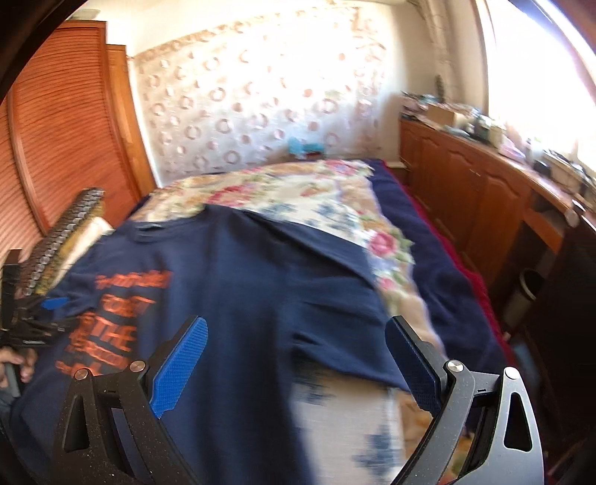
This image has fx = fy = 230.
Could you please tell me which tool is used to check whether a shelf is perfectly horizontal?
A spirit level.

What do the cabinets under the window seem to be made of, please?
They seem to be made of brown wood.

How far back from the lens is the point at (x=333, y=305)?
19.9 cm

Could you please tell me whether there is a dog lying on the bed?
No, there isn't.

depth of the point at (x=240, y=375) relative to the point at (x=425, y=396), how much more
9.3 cm

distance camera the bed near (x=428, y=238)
63.0 cm

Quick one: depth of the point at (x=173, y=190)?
126.1 cm

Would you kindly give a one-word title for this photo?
Laundry

